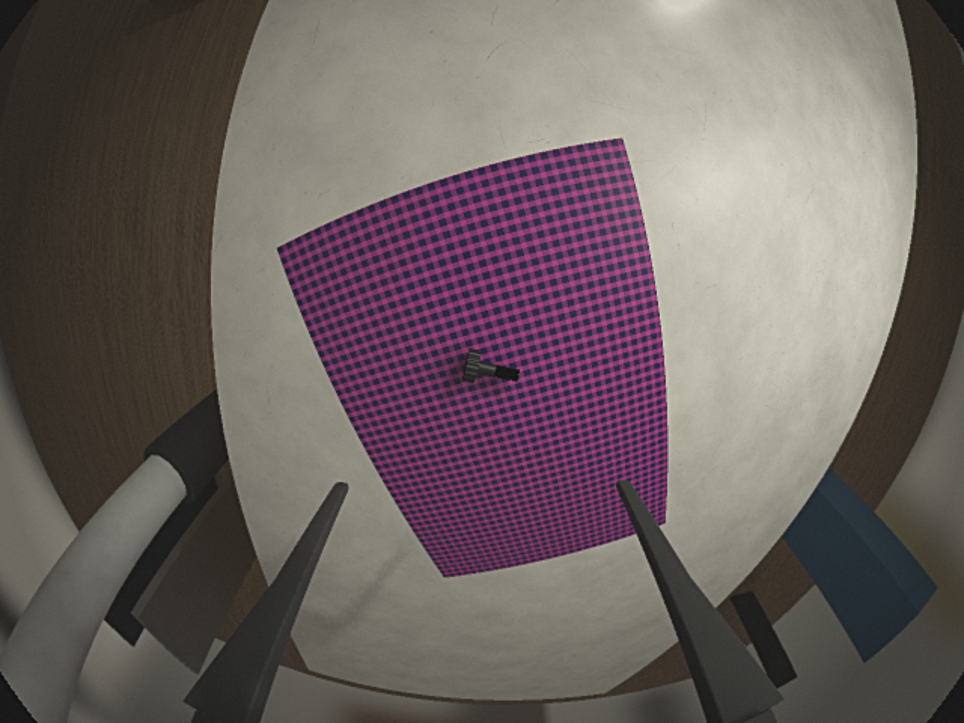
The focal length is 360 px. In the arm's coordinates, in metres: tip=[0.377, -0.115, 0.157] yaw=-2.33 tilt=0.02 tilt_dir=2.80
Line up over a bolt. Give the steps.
Bolt: at (485, 368)
Where the gripper would land: (480, 363)
Offset right in the image: about 0.003 m
Offset up in the image: about -0.003 m
Image right, in the arm's axes = (cos(yaw), sin(yaw)) = (cos(-2.33), sin(-2.33)) = (-0.688, -0.725)
Image up, in the arm's axes = (-sin(yaw), cos(yaw)) = (0.725, -0.688)
Move = offset right * image right + offset up * image up = 0.003 * (-0.688, -0.725) + (-0.003) * (0.725, -0.688) = (-0.004, 0.000) m
Goal = tip + move = (0.377, -0.115) + (-0.004, 0.000) = (0.373, -0.115) m
Length of the move = sqrt((-0.004)^2 + 0.000^2) = 0.004 m
Already lined up (within 0.02 m)? 0.004 < 0.02, so yes
